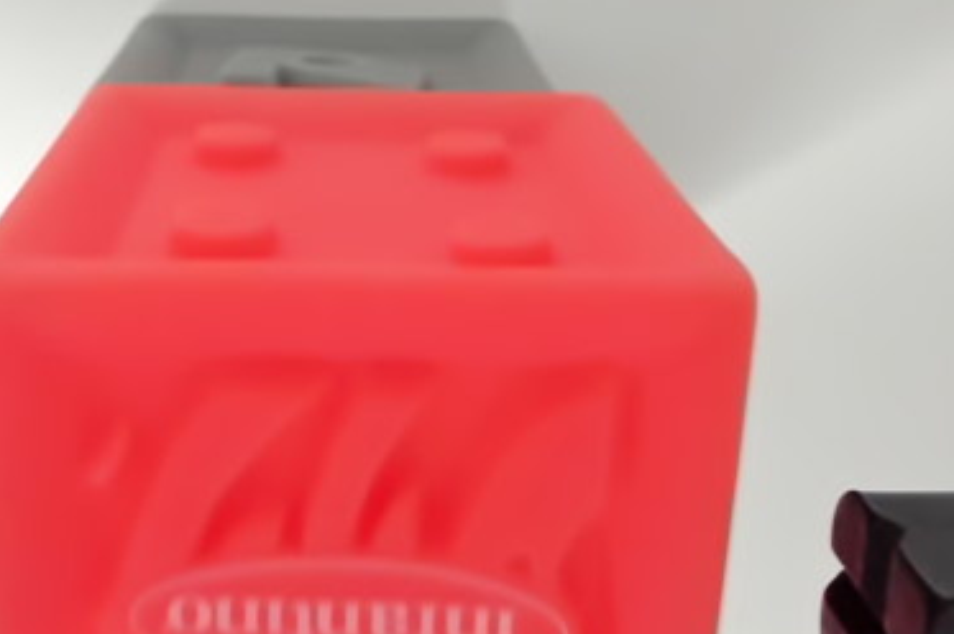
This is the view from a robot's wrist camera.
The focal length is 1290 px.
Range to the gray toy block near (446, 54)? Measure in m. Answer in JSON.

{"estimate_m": 0.181}

